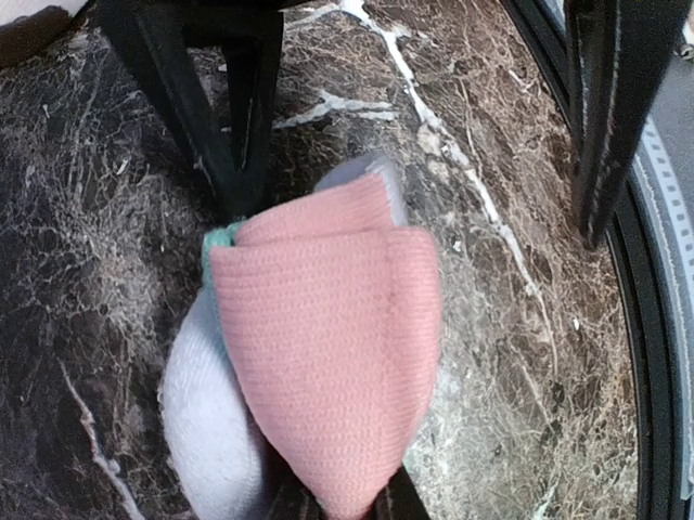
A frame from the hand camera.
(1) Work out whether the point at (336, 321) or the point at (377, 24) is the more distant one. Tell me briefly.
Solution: the point at (377, 24)
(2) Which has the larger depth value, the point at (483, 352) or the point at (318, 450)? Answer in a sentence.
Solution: That's the point at (483, 352).
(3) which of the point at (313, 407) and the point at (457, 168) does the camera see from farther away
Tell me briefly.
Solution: The point at (457, 168), by depth.
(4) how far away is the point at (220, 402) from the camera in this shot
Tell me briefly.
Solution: 7.1 cm.
